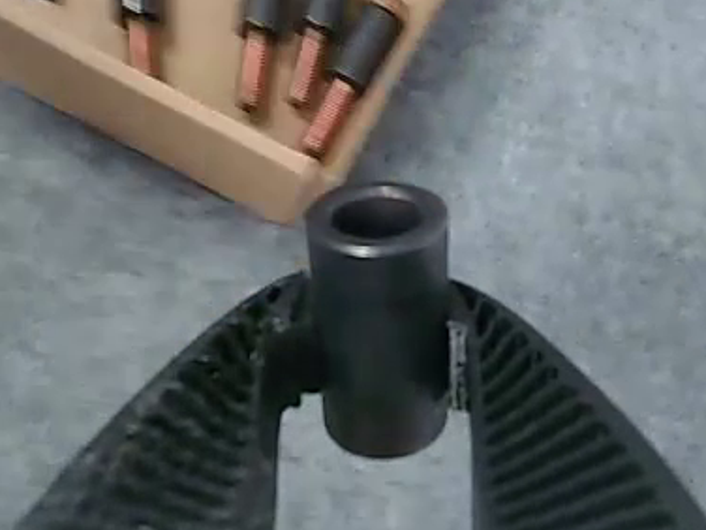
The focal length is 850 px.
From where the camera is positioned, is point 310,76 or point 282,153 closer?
point 282,153

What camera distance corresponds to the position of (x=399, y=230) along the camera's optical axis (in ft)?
0.433

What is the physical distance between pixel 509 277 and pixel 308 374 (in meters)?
0.228

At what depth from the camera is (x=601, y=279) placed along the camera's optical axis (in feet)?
1.172

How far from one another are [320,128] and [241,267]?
6.0 cm

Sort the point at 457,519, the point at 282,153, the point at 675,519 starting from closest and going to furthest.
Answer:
1. the point at 675,519
2. the point at 282,153
3. the point at 457,519

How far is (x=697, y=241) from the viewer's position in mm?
371

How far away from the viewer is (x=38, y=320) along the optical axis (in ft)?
1.016

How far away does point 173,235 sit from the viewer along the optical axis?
1.056 ft

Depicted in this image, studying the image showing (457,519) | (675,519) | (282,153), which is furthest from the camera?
(457,519)

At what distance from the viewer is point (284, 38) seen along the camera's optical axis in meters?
0.337

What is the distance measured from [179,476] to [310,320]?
1.48 inches

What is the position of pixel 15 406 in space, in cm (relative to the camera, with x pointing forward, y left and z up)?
(30.3, 11.2, -4.7)

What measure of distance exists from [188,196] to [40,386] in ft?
0.268

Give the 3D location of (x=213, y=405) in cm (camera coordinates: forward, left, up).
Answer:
(10.9, 1.7, -1.7)

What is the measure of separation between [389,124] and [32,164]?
13.5 cm

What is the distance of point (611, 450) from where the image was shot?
98 millimetres

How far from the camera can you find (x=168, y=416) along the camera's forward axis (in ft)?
0.347

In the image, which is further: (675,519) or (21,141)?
(21,141)

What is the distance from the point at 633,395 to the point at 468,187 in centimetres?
11.1

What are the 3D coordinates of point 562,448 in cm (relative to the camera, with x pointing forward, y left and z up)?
(10.0, -2.4, -2.1)

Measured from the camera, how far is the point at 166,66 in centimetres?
32.8
